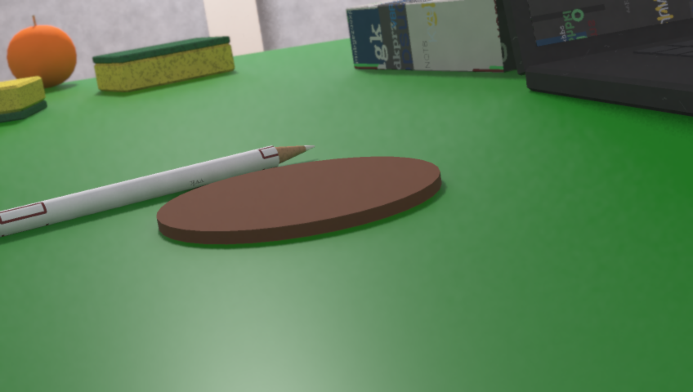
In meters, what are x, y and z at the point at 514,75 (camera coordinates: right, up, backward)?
(0.093, 0.067, -0.564)

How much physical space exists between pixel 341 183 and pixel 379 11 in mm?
363

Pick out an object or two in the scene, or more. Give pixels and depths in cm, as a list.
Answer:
- coaster [299,200]: 31.9 cm

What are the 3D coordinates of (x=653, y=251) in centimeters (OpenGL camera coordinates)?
(7.0, -1.3, -23.2)

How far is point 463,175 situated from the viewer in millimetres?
339

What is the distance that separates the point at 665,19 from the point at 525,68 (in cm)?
8.2

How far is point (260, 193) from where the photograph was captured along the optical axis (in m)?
0.338

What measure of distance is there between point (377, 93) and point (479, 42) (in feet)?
0.229

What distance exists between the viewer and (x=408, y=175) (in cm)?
33.1

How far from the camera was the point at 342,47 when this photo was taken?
36.46 inches

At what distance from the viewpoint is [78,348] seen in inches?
8.89

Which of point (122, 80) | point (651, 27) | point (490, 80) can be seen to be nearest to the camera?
point (651, 27)

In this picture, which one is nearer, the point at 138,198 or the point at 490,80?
the point at 138,198

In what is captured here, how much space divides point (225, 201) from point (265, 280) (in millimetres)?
84

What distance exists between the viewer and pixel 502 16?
1.889ft

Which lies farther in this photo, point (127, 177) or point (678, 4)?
point (678, 4)

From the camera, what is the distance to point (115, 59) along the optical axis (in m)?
0.808

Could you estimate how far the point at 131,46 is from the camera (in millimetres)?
4451
